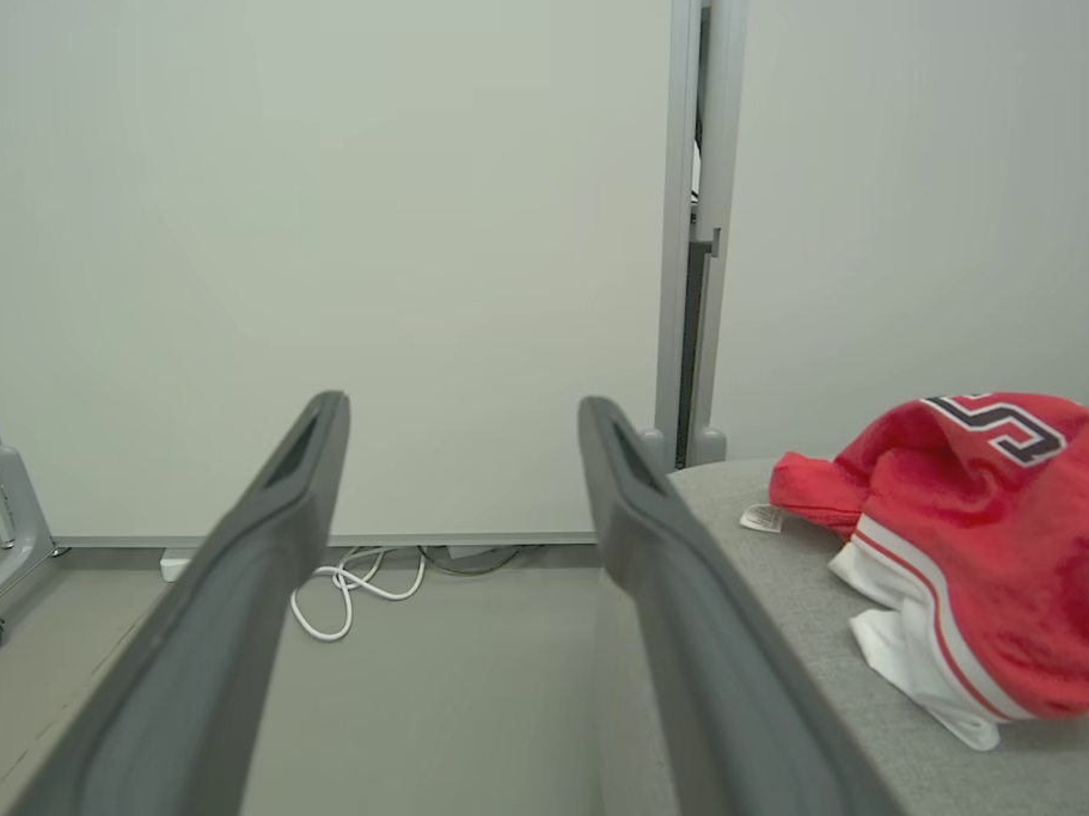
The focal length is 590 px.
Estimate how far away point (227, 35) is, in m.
0.652
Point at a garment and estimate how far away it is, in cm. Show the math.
Location: (1011, 541)
Edge pixels: (944, 397), (1081, 713)
Size in pixels = sqrt((1081 - 944)^2 + (713 - 397)^2) = 344 px
Actual size ≈ 15.2 cm
Depth = focal length * actual size / size in pixels = 590 * 15.2 / 344 = 26.1 cm
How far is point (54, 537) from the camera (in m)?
0.947
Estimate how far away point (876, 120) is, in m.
0.625
